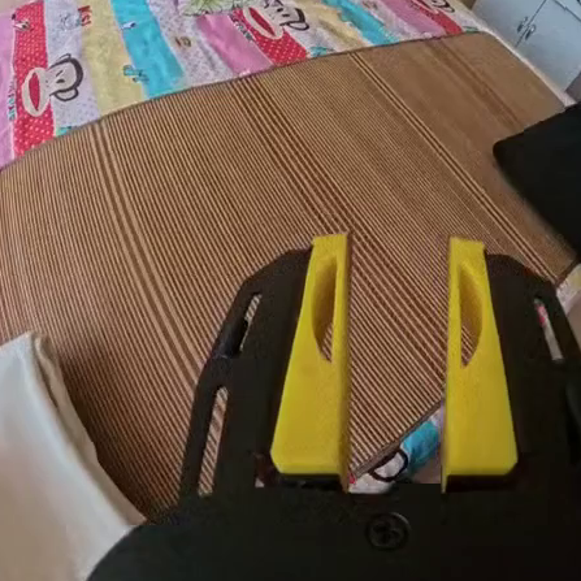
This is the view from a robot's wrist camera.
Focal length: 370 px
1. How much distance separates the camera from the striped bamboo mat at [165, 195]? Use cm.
about 74.7 cm
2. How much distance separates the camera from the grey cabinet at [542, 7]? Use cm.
about 155.9 cm
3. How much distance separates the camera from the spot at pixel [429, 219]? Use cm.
about 78.2 cm
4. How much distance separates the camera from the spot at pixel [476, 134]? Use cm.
about 90.1 cm
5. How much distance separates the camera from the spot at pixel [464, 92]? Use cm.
about 96.9 cm
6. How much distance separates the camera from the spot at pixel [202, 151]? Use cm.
about 80.0 cm
